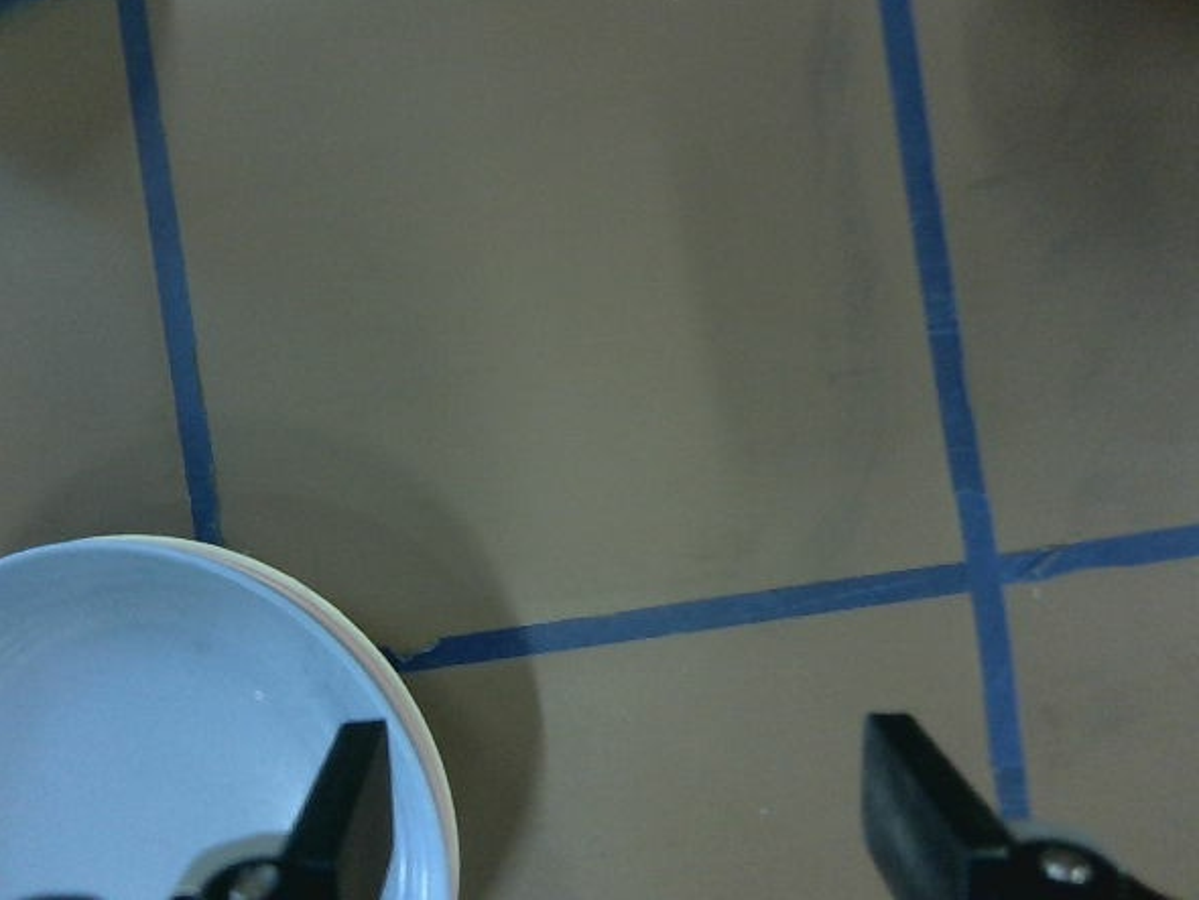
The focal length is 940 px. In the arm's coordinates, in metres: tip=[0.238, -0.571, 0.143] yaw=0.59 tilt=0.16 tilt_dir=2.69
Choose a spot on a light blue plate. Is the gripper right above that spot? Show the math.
Light blue plate: at (122, 708)
Going straight down, the gripper lands at: (630, 615)
Error right in the image ≈ -0.167 m
Error up in the image ≈ -0.028 m
Image right, in the arm's axes = (cos(yaw), sin(yaw)) = (cos(0.59), sin(0.59)) = (0.831, 0.556)
Image up, in the arm's axes = (-sin(yaw), cos(yaw)) = (-0.556, 0.831)
Move = error right × image right + error up × image up = -0.167 × (0.831, 0.556) + (-0.028) × (-0.556, 0.831) = (-0.123, -0.116) m
New position = tip + move = (0.238, -0.571) + (-0.123, -0.116) = (0.115, -0.687) m
Length of the move = √((-0.123)² + (-0.116)²) = 0.169 m
Lined up (within 0.02 m)? 0.169 ≥ 0.02, so no
